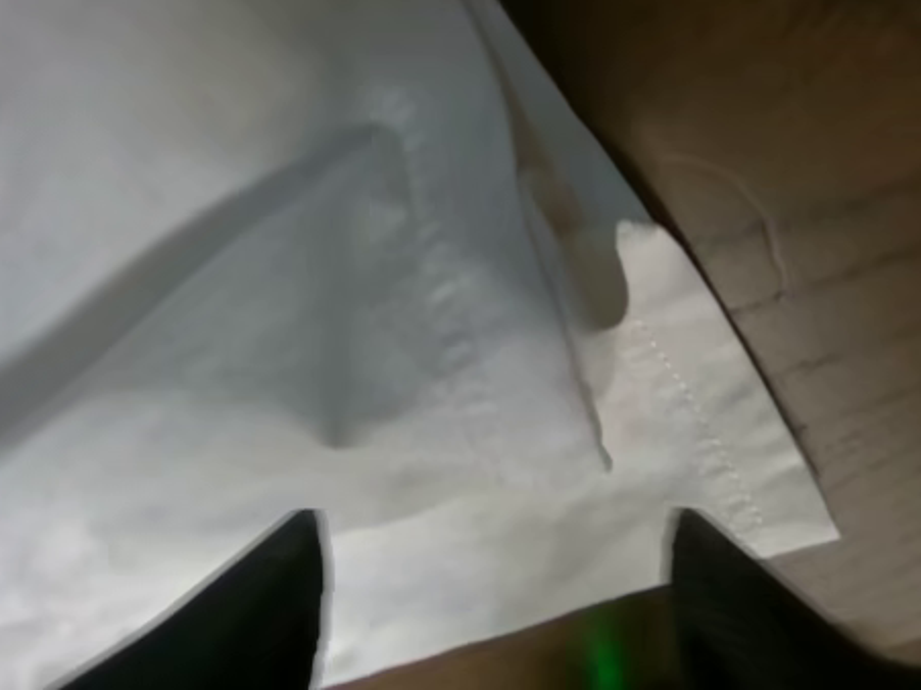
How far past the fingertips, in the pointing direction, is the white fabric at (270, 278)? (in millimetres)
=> 48 millimetres
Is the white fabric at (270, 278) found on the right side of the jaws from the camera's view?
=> nope
